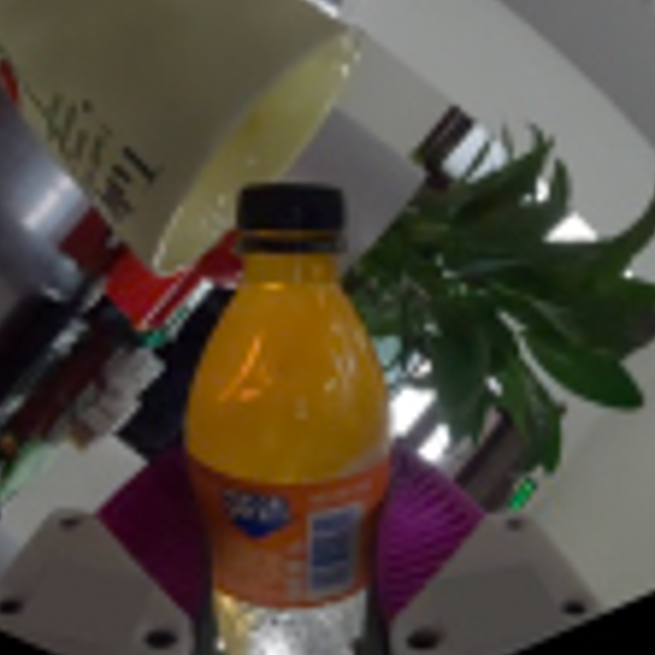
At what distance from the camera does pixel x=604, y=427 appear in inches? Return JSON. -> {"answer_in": 131.9}
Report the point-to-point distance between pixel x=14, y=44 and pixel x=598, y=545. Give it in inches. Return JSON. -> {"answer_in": 133.5}
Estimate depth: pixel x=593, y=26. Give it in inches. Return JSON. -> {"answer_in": 36.9}
